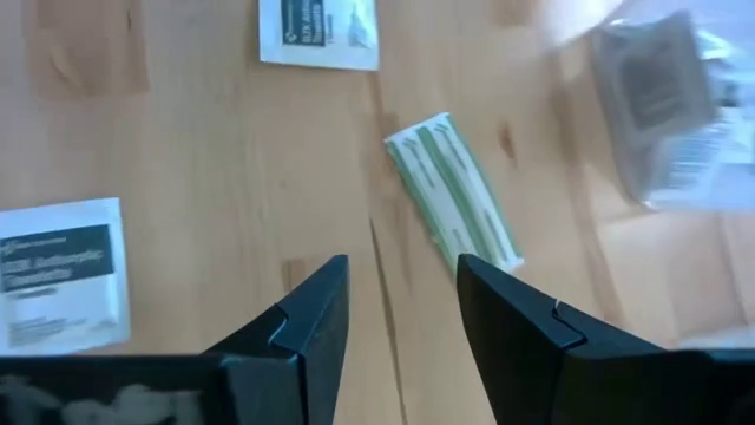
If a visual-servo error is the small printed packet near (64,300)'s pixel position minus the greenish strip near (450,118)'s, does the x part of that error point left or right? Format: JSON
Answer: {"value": "left"}
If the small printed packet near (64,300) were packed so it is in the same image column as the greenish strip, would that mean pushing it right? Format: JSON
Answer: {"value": "yes"}
